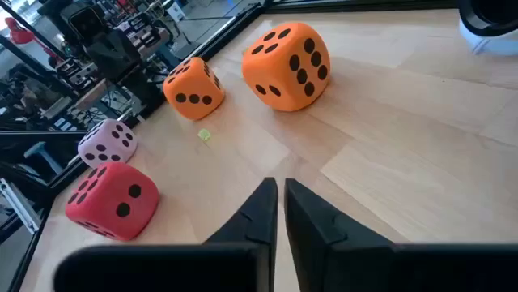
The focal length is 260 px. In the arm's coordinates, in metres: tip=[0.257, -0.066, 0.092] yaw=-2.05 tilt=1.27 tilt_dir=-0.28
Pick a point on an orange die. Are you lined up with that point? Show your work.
Orange die: pixel (286, 63)
Spot straight below the gripper: (366, 281)
Error right in the image ~ -0.002 m
Error up in the image ~ 0.202 m
Image right, in the arm's axes = (cos(yaw), sin(yaw)) = (cos(-2.05), sin(-2.05)) = (-0.461, -0.887)
Image up, in the arm's axes = (-sin(yaw), cos(yaw)) = (0.887, -0.461)
Move = error right * image right + error up * image up = -0.002 * (-0.461, -0.887) + 0.202 * (0.887, -0.461) = (0.180, -0.091) m
Goal = tip + move = (0.257, -0.066) + (0.180, -0.091) = (0.437, -0.157) m
Length of the move = sqrt(0.180**2 + (-0.091)**2) = 0.202 m
Lined up (within 0.02 m)? 0.202 >= 0.02, so no
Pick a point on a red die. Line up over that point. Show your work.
Red die: pixel (114, 199)
Spot straight below the gripper: (366, 281)
Error right in the image ~ -0.250 m
Error up in the image ~ 0.126 m
Image right, in the arm's axes = (cos(yaw), sin(yaw)) = (cos(-2.05), sin(-2.05)) = (-0.461, -0.887)
Image up, in the arm's axes = (-sin(yaw), cos(yaw)) = (0.887, -0.461)
Move = error right * image right + error up * image up = -0.250 * (-0.461, -0.887) + 0.126 * (0.887, -0.461) = (0.227, 0.164) m
Goal = tip + move = (0.257, -0.066) + (0.227, 0.164) = (0.484, 0.098) m
Length of the move = sqrt(0.227**2 + 0.164**2) = 0.280 m
Lined up to begin with (within 0.02 m)? 0.280 >= 0.02, so no
